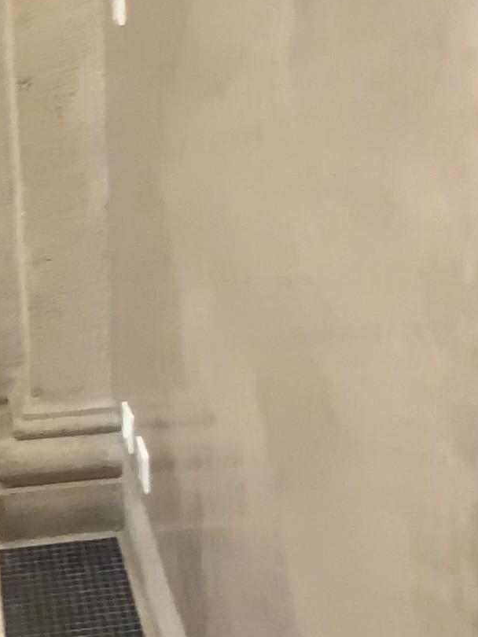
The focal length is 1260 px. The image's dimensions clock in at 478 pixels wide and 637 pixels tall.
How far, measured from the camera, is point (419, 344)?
84 centimetres

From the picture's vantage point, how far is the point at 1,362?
2690mm

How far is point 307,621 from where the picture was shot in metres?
1.21

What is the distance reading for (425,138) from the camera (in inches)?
31.7

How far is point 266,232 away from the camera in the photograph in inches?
49.8

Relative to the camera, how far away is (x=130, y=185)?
7.14ft

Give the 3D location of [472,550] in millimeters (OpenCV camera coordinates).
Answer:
(140, 140, 775)

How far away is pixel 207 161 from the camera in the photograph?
153cm

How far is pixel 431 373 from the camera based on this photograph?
2.71 ft

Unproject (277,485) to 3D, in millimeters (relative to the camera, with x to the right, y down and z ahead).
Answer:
(39, 171, 1303)

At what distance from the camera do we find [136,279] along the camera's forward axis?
86.6 inches
